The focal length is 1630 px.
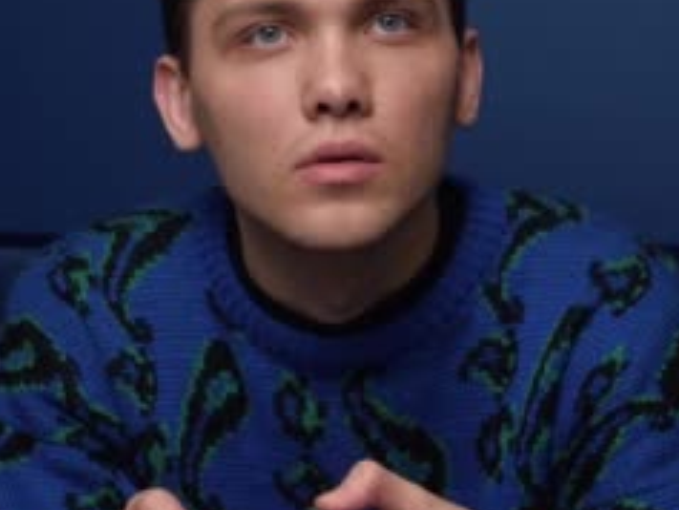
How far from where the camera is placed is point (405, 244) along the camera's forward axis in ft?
3.64

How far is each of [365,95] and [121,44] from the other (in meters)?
1.56

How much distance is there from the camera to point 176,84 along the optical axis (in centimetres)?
115

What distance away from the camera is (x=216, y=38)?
3.47ft

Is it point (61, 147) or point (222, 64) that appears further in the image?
point (61, 147)

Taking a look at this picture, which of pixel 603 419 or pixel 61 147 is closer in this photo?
pixel 603 419

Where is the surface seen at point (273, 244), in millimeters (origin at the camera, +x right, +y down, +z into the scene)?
(-45, -7, 1108)

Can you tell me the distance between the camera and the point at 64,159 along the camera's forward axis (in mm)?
2570

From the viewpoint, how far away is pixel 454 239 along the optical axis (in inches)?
45.1

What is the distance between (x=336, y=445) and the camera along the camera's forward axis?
1.12m

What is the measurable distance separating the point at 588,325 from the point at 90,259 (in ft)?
1.19

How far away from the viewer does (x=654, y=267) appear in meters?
1.14

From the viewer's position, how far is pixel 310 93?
1003 mm

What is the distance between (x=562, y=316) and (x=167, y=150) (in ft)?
4.87

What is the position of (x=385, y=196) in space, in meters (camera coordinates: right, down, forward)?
(0.03, -0.04, 1.00)

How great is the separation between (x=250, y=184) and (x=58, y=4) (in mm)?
1584

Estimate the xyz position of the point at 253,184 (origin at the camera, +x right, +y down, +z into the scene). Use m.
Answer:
(-0.05, -0.04, 1.03)

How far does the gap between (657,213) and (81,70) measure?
92 centimetres

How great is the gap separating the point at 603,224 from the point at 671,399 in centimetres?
16

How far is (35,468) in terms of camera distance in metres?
1.10
